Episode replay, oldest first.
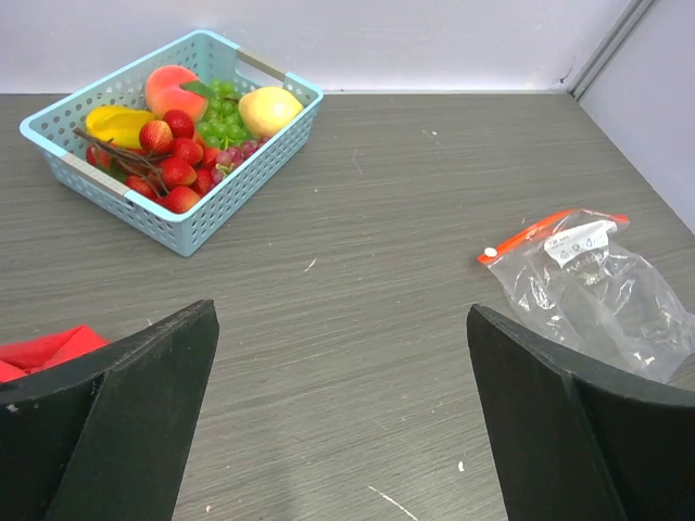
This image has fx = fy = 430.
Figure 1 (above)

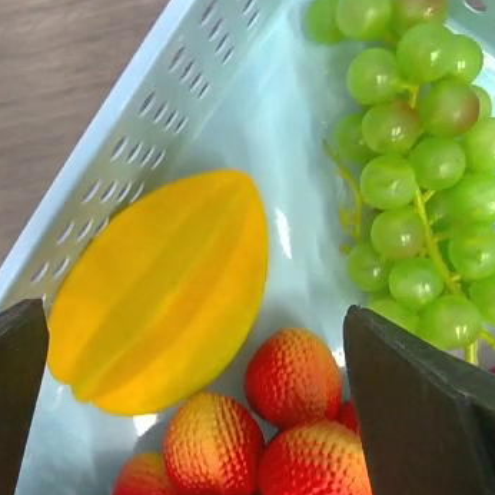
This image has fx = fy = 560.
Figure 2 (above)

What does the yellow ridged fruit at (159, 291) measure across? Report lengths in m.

about 0.065 metres

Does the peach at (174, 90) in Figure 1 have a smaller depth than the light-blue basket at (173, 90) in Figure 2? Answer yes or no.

no

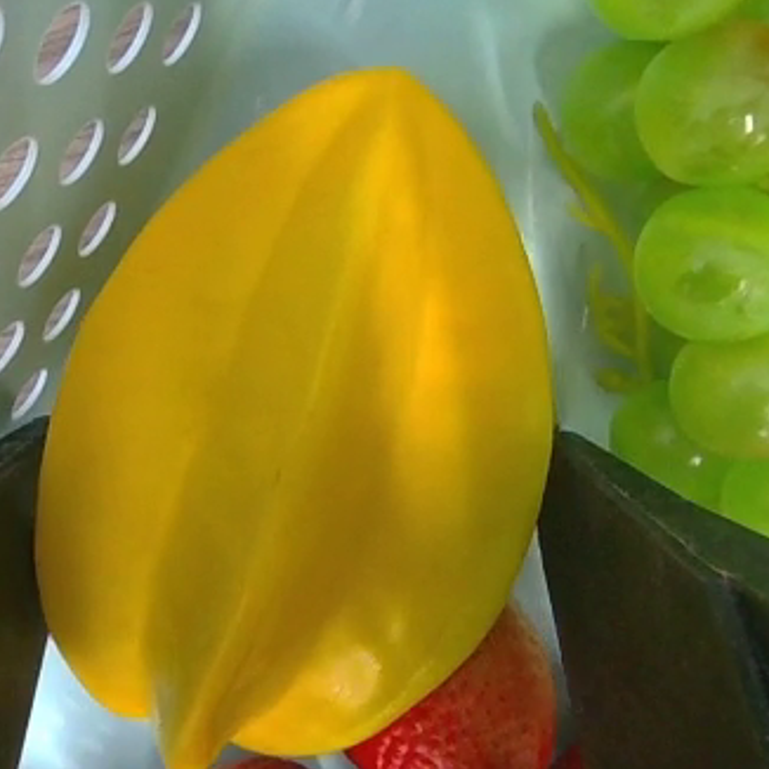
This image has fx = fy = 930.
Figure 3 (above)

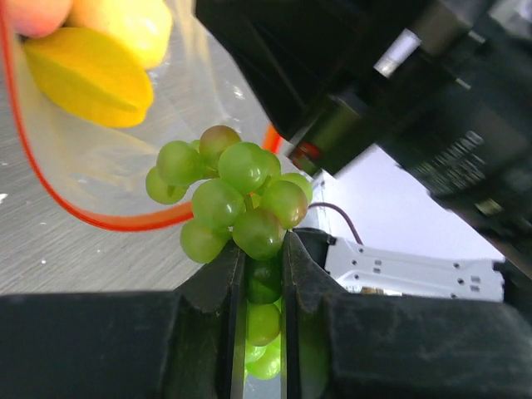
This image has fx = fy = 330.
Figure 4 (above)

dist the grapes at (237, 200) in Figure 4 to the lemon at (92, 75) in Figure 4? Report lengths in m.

about 0.186 metres

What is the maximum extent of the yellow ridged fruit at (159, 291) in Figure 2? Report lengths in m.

about 0.100 metres

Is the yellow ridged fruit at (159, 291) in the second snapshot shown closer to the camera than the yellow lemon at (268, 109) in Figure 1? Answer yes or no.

yes

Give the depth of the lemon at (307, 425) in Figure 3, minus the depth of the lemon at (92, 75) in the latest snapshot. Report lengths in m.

-0.140 metres

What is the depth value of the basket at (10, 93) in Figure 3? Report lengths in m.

about 0.090 metres

